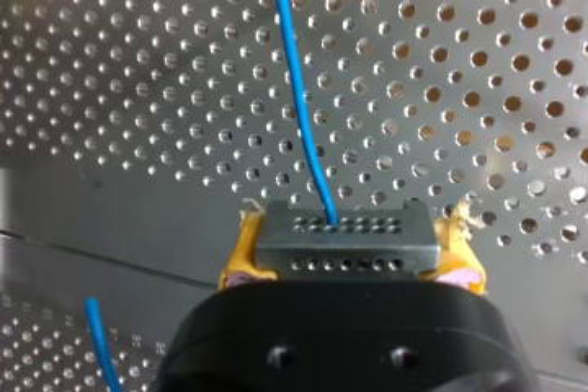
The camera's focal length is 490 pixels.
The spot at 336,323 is nineteen centimetres above the work surface.
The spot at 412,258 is sixteen centimetres above the work surface.
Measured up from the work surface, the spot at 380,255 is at sixteen centimetres.
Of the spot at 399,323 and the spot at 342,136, the spot at 342,136 is lower.
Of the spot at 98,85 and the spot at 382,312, the spot at 382,312 is higher.
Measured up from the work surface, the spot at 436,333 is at nineteen centimetres.
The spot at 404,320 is nineteen centimetres above the work surface.
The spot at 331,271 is sixteen centimetres above the work surface.
